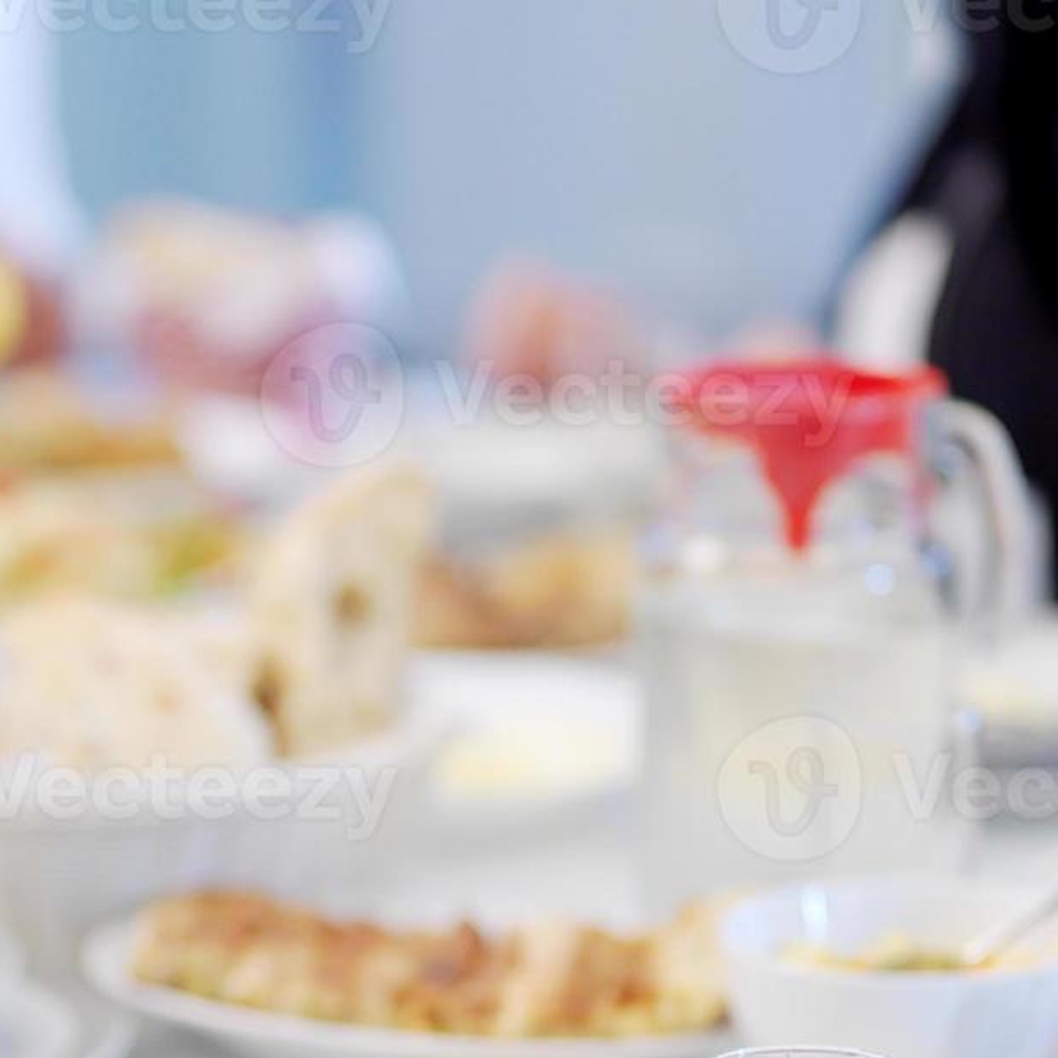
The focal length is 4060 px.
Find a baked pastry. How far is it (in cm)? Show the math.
Position in the image: (436, 972)
Edge pixels: (138, 950), (723, 990)
Apparent size = sqrt((723 - 138)^2 + (990 - 950)^2) = 586 px
True size: about 23.1 cm
Distance = focal length * true size / apparent size = 4060 * 23.1 / 586 = 160.0 cm
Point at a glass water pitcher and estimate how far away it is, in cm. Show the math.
Position in the image: (818, 621)
Edge pixels: (768, 881), (862, 369)
Apparent size = sqrt((862 - 768)^2 + (881 - 369)^2) = 521 px
True size: about 21.5 cm
Distance = focal length * true size / apparent size = 4060 * 21.5 / 521 = 167.5 cm
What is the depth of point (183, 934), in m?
1.64
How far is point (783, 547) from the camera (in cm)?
168.3
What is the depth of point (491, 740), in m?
2.01
